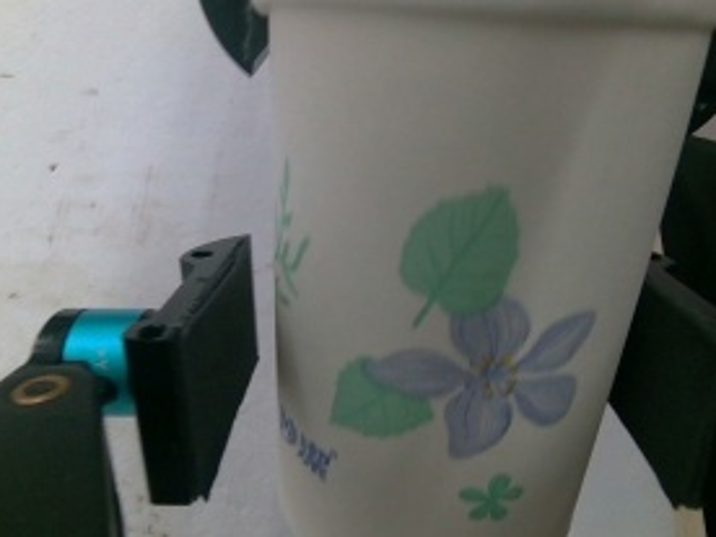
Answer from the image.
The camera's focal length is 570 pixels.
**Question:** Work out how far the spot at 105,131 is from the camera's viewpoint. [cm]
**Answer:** Roughly 19.8 centimeters

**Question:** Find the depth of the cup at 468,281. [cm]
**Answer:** Roughly 6.1 centimeters

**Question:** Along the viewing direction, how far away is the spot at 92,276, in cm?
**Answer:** Roughly 17.9 centimeters

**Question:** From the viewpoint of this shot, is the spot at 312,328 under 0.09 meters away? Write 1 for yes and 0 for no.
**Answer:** 1

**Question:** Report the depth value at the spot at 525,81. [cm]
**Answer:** Roughly 5.2 centimeters

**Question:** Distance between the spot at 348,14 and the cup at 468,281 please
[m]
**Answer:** Roughly 0.030 meters

